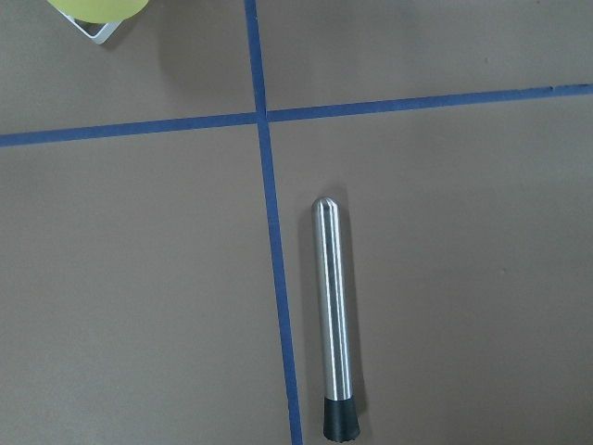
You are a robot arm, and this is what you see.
**Question:** How far is the metal rod at pixel <334, 316> from me, looking through this camera in m? Answer in JSON.
**Answer:** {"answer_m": 0.378}

**Question:** Please report the distance between the lens and the spot at <474, 241>. In m, please. Answer in JSON.
**Answer:** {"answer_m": 0.392}

**Question:** Let me know the depth of the spot at <54, 41>. In m, please. Answer in JSON.
**Answer:** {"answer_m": 0.355}

**Question:** distance from camera to the spot at <496, 131> in m? Answer in JSON.
**Answer:** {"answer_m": 0.388}

**Question:** The spot at <481, 267> — depth in m? Answer in JSON.
**Answer:** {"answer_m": 0.393}

